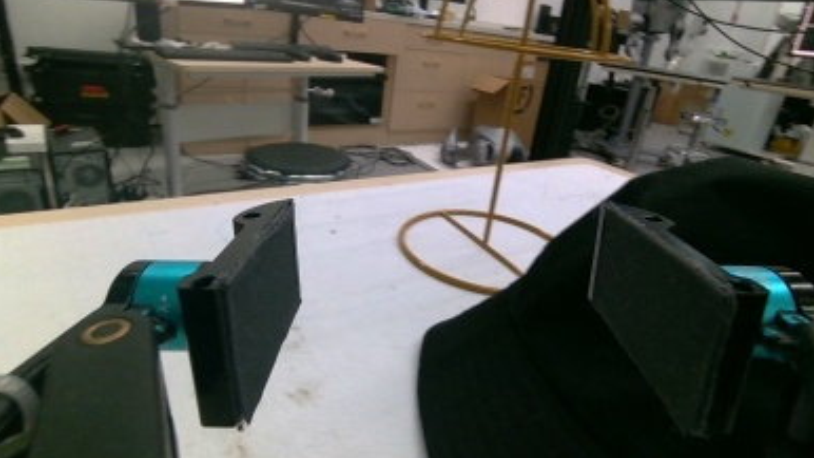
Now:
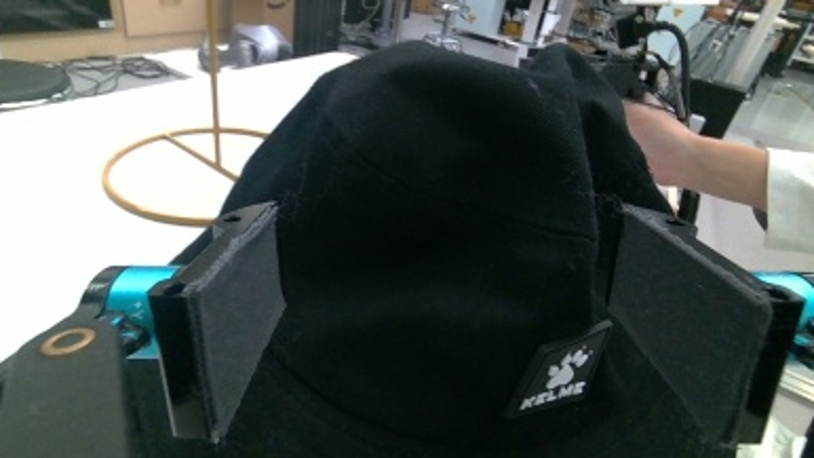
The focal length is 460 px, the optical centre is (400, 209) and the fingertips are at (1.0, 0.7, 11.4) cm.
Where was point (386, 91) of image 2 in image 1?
[706, 197]
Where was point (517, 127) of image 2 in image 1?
out of view
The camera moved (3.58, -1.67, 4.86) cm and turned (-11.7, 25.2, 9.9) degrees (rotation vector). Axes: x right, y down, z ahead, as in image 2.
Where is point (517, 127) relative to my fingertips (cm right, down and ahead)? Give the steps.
In image 1: out of view, so can't triangulate
Depth by eye ~ 14.6 cm
Right of the camera = (x - centre x) * depth / focal length = (517 - 400) * 14.6 / 460 = 3.7 cm
Down from the camera = (y - centre y) * depth / focal length = (127 - 209) * 14.6 / 460 = -2.6 cm
From the fingertips = (right, down, depth) - fingertips = (3.7, -2.6, 14.6) - (1.0, 0.7, 11.4) = (2.7, -3.3, 3.2) cm
Between the fingers? no
